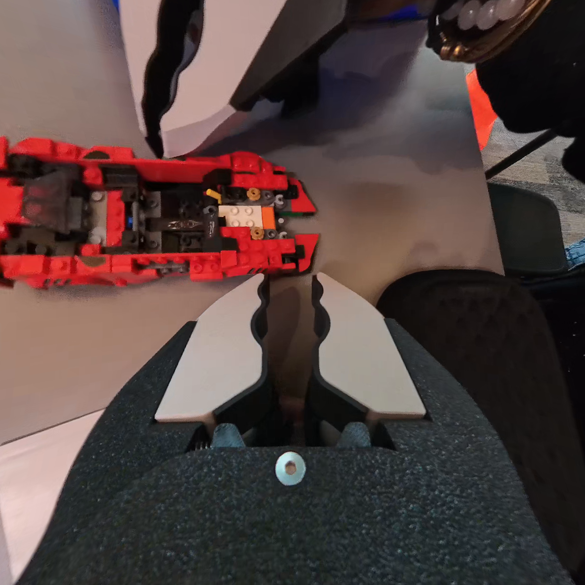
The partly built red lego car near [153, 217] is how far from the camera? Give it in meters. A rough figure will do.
The depth is 0.14 meters.
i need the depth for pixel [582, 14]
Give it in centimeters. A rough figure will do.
It's roughly 13 centimeters from the lens.
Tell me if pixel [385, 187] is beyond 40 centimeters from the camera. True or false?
false
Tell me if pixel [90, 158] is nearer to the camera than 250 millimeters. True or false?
true
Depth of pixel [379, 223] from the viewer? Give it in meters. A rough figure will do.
It's about 0.18 meters away.
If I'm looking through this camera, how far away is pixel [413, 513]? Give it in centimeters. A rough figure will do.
Somewhere near 4 centimeters.
